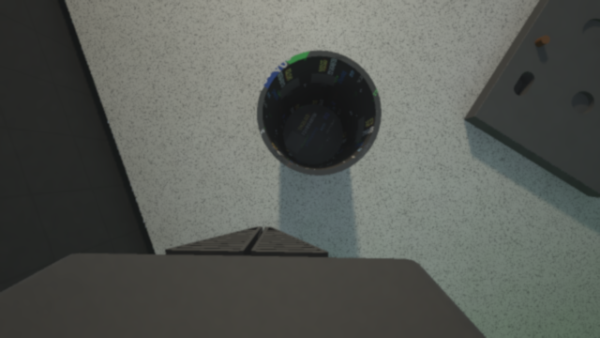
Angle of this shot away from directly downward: 1 deg
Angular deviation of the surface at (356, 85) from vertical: 1 deg
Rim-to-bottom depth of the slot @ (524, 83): 1.5 cm
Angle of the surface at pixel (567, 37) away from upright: 90 deg
